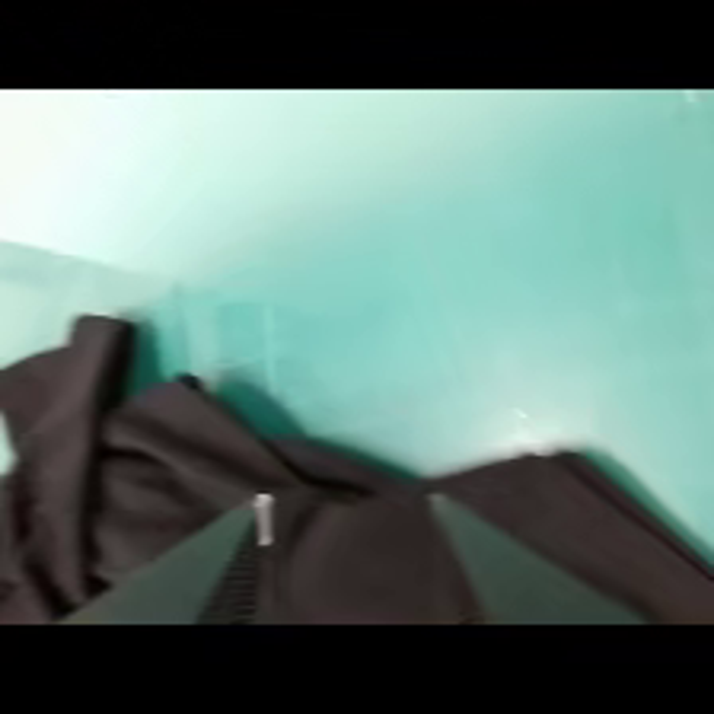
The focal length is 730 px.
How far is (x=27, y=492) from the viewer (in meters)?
0.450

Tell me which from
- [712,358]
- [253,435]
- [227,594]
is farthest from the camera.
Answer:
[253,435]

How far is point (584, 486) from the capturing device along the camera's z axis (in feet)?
0.920

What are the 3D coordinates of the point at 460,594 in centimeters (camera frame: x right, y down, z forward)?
(2.9, 3.8, 14.0)

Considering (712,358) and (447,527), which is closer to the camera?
(447,527)

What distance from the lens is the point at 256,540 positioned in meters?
0.155

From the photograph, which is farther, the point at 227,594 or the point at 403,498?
the point at 403,498

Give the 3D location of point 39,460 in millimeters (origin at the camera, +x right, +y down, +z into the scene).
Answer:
(-164, 39, 443)

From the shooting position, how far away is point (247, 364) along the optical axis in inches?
15.44

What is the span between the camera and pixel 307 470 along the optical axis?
349 mm

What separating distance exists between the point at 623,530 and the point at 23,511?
342mm

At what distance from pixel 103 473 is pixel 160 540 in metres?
0.062

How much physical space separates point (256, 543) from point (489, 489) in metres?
0.173

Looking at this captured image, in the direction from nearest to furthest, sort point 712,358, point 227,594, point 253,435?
point 227,594, point 712,358, point 253,435

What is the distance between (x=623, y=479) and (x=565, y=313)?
2.70 inches

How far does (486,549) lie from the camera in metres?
0.131

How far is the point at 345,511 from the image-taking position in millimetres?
329

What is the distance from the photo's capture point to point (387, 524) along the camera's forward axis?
1.060 feet

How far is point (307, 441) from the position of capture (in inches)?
14.22

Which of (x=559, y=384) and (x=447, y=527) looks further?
(x=559, y=384)

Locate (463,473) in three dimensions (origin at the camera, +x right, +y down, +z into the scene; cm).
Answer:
(6.6, 3.3, 31.2)

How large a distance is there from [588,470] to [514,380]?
0.157 ft

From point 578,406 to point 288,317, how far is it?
15.4 cm
